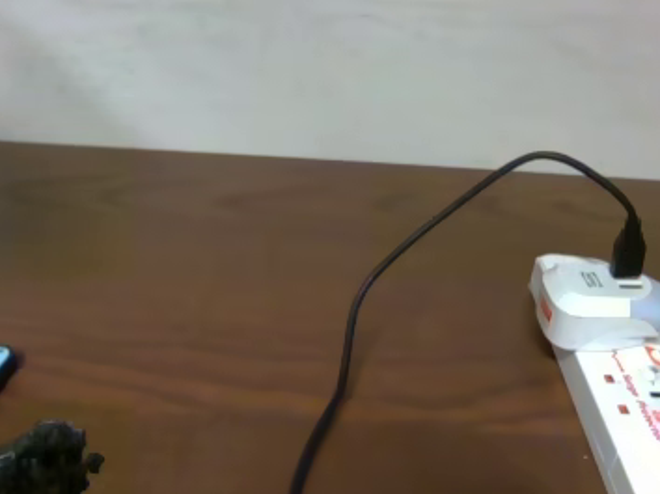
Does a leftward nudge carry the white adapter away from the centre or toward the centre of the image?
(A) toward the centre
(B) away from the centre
A
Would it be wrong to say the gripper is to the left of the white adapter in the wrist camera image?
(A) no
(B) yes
A
